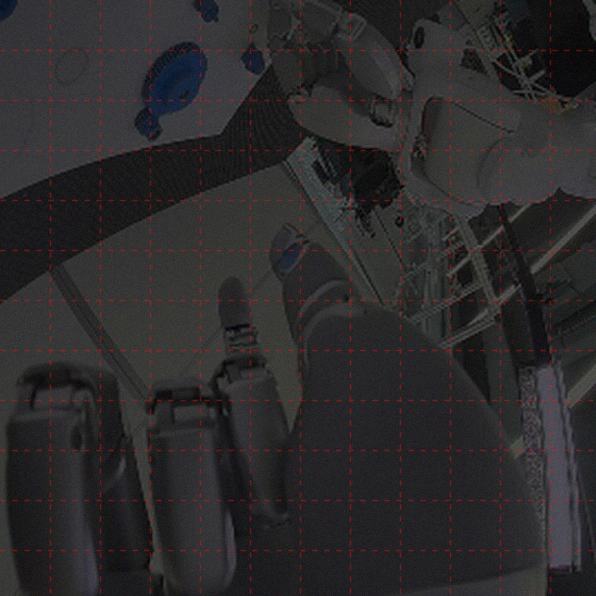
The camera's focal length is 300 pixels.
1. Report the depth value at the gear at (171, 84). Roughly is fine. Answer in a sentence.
The gear at (171, 84) lies at roughly 22 cm from the camera.
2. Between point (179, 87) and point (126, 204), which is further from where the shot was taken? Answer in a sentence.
Measured from the camera, the farther of point (126, 204) and point (179, 87) is point (126, 204).
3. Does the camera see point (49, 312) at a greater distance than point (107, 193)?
Yes.
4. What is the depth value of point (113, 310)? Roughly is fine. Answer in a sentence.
The distance between the lens and point (113, 310) is 77 cm.
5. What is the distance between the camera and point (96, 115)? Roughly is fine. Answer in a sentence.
Point (96, 115) appears at a camera distance of 20 cm.
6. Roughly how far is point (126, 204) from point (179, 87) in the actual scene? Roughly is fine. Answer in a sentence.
The actual distance between point (126, 204) and point (179, 87) is close to 19 cm.
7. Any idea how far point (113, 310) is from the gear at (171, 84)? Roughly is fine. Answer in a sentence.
As the crow flies, point (113, 310) to the gear at (171, 84) is 71 cm.
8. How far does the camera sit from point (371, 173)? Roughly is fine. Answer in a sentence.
The photo places point (371, 173) at a depth of 217 cm.
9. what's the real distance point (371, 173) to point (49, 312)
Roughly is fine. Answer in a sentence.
The estimated distance from point (49, 312) to point (371, 173) is 210 cm.
